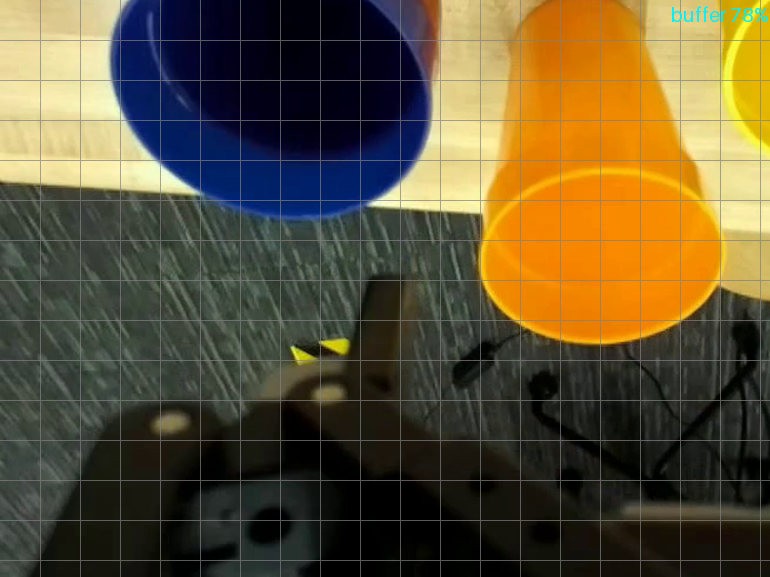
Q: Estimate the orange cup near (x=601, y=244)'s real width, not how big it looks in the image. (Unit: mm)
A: 75 mm.
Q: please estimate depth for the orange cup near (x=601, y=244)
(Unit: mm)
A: 364 mm.
